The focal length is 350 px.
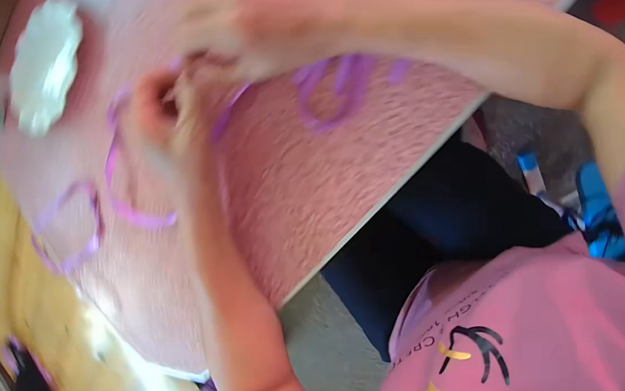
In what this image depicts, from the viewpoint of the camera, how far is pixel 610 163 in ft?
0.610

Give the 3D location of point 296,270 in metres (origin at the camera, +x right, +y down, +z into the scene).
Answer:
(-0.016, 0.073, 0.332)

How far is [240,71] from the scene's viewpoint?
0.242m

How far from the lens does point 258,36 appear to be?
21.1 centimetres

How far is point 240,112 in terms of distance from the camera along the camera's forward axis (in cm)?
31.5

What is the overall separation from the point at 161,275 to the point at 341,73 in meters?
0.300

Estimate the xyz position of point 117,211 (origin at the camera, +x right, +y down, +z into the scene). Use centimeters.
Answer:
(-23.9, 1.7, 37.5)

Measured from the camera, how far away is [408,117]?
0.283 meters

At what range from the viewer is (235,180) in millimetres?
330

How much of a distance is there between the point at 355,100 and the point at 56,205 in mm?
432

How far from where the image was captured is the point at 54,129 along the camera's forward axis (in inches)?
14.63

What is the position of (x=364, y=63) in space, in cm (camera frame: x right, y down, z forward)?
(4.3, -11.4, 27.9)

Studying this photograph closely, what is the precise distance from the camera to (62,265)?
425 millimetres

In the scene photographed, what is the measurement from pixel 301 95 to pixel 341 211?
110 millimetres

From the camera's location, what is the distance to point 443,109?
27.5 cm

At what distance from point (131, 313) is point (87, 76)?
0.311 metres
